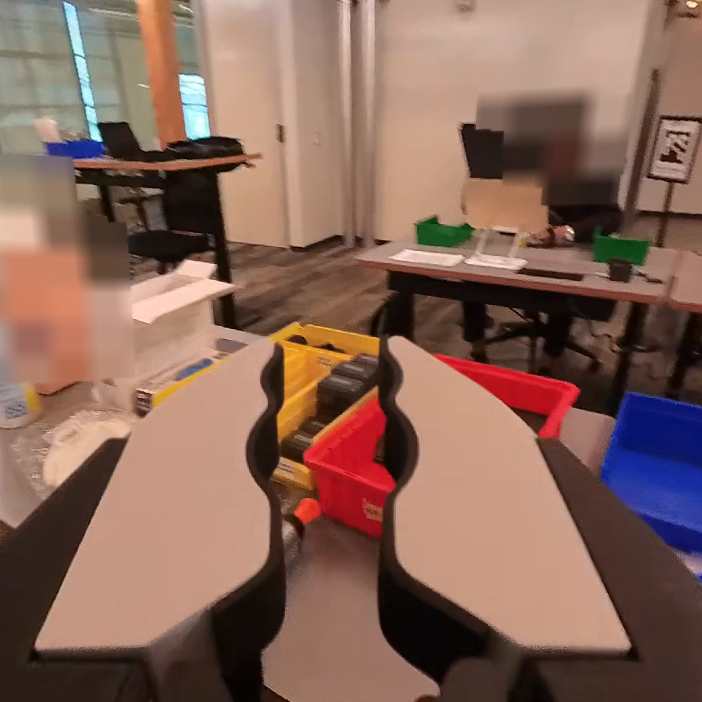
Operator: What depth does the camera see the spot at x=403, y=362 at? I need it in mm. A rough figure will do.
Robot: 116 millimeters.
Operator: Quick one: depth of the spot at x=455, y=11? I need it in mm. A rough figure will do.
Robot: 4764 millimeters.
Operator: In terms of distance to the camera, which is greater: the spot at x=554, y=399 or the orange cap near x=306, y=510?
Robot: The spot at x=554, y=399.
Operator: For the log: distance between the orange cap near x=306, y=510 and the spot at x=207, y=554? I need it in mm. A rough figure will do.
Robot: 689 millimeters.
Operator: Judging from the image, how far is the spot at x=554, y=399 from the spot at x=351, y=363? I need it in mm. A rough figure will do.
Robot: 351 millimeters.
